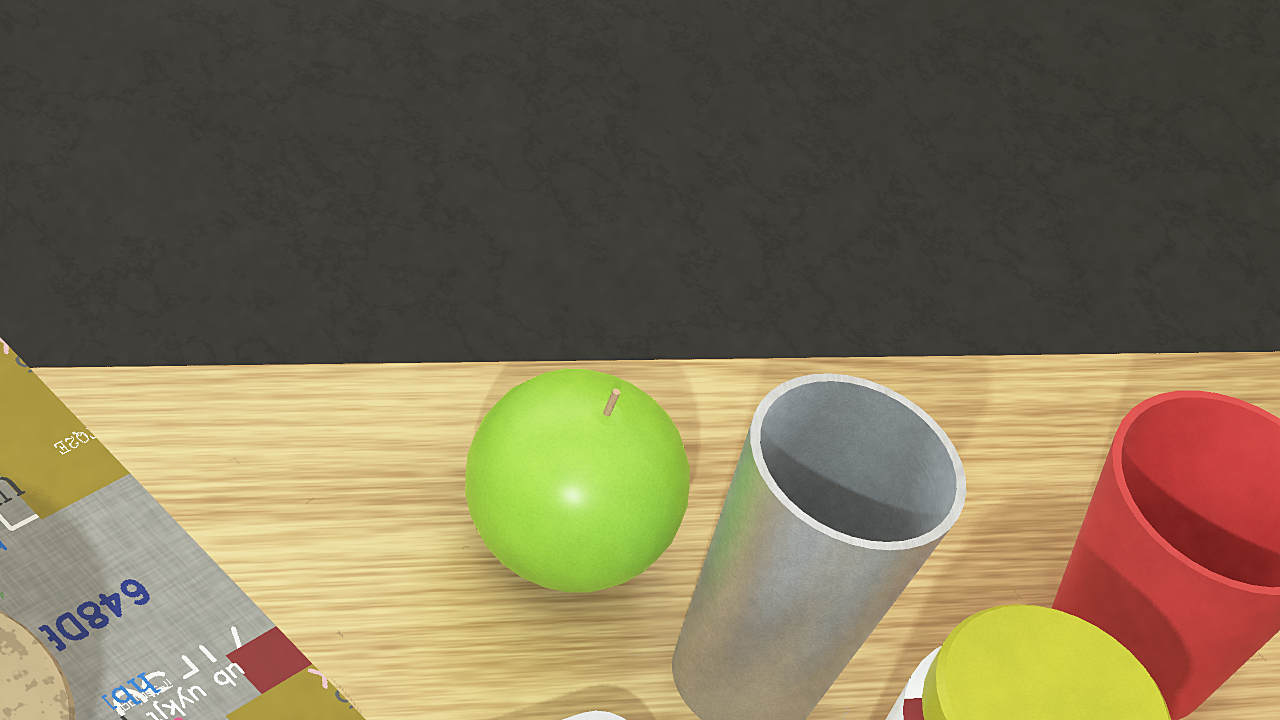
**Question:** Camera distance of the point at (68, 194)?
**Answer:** 242.1cm

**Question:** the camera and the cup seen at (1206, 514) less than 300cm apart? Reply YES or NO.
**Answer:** YES

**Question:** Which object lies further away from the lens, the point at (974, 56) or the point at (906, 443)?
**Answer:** the point at (974, 56)

